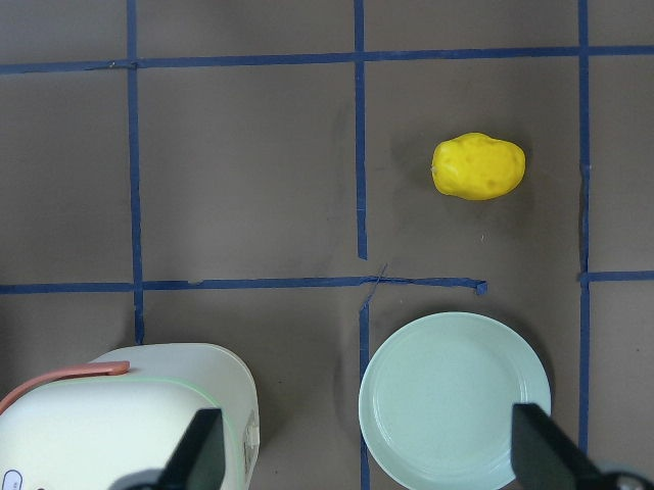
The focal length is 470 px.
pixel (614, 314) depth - 19.9 inches
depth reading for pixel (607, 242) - 19.8 inches
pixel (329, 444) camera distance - 20.4 inches
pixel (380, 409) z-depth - 19.7 inches
